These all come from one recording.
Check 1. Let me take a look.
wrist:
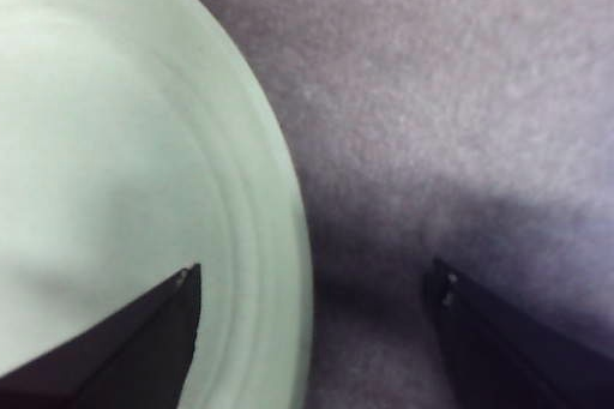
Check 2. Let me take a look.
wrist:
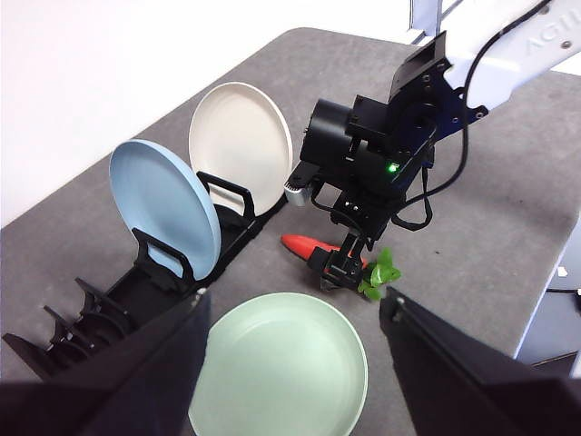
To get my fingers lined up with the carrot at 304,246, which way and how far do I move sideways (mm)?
right 10
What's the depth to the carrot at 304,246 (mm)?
576
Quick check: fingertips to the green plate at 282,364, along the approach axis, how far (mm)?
276
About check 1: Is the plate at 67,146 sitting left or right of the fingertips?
left
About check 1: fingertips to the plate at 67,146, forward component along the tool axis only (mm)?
45
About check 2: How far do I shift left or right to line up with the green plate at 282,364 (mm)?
left 17
